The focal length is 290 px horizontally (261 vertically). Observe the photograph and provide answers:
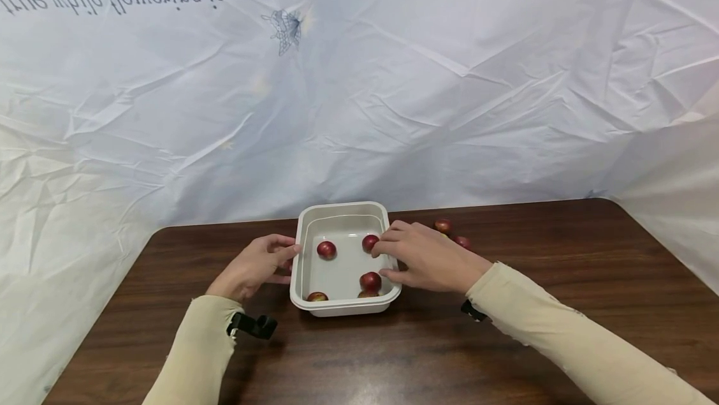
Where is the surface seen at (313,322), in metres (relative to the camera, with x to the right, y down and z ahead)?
(-0.072, 0.211, 0.465)

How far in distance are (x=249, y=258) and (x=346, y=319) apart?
188 mm

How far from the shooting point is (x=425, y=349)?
1.393ft

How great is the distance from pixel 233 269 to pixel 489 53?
1.456 ft

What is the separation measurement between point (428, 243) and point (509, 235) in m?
0.28

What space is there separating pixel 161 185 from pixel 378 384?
20.39 inches

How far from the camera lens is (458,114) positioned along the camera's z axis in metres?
0.45

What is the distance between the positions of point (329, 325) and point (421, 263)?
20.4 cm

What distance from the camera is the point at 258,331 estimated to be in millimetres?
373

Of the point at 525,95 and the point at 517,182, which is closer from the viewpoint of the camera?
the point at 525,95

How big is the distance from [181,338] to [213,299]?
0.172 ft

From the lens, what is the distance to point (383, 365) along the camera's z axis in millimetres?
408

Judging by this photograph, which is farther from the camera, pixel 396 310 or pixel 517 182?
pixel 517 182

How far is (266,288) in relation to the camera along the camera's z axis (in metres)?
0.51

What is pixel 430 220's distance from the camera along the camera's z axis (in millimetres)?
585

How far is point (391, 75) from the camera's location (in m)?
0.42

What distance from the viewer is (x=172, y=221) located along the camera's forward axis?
62.9cm

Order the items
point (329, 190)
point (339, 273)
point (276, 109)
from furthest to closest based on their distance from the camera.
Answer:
point (329, 190) → point (339, 273) → point (276, 109)

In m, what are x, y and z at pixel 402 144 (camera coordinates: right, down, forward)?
(0.071, -0.105, 0.485)

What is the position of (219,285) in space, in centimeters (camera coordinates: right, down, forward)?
(-17.6, 11.6, 36.9)

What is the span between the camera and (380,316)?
47.2cm

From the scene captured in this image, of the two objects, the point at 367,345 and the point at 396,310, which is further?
the point at 396,310

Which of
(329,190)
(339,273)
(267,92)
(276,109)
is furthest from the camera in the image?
(329,190)
